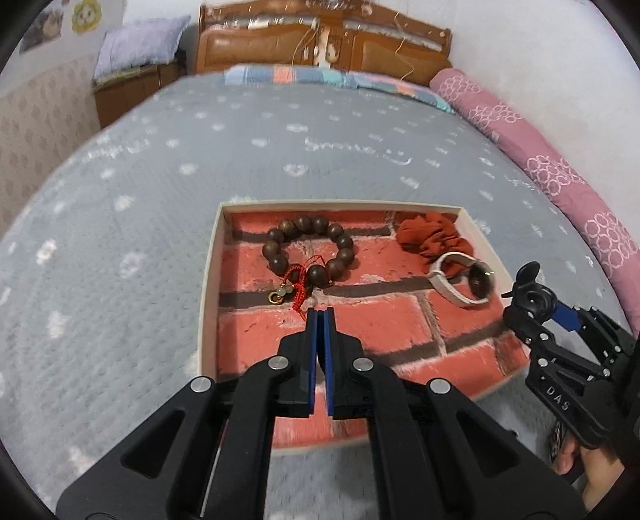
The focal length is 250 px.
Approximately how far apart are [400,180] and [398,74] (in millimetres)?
1411

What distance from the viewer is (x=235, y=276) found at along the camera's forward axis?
0.770 ft

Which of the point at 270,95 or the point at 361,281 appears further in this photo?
the point at 270,95

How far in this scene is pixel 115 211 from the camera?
0.895ft

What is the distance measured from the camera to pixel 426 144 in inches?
23.42

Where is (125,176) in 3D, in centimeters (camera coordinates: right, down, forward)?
(-35.8, -14.4, 33.4)

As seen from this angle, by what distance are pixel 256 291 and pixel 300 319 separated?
0.161ft

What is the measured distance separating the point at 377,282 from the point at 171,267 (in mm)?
220

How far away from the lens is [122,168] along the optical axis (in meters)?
0.35

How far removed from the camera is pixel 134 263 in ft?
0.73

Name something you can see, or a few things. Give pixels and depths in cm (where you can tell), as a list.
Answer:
- orange scrunchie [428, 236]: 25.7 cm
- brown bead bracelet [308, 250]
- pink bolster [540, 160]
- white-strap watch [464, 280]: 26.7 cm
- grey patterned bedspread [160, 180]: 33.4 cm
- shallow tray [208, 280]: 19.2 cm

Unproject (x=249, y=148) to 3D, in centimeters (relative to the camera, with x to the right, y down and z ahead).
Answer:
(-13.7, -20.6, 43.3)

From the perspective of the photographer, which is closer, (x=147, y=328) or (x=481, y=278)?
(x=147, y=328)

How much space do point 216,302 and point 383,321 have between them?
0.507 feet

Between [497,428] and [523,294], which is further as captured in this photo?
[523,294]

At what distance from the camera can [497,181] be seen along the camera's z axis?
0.52 metres

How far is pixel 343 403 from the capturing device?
64 mm

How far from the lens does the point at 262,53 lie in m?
1.12
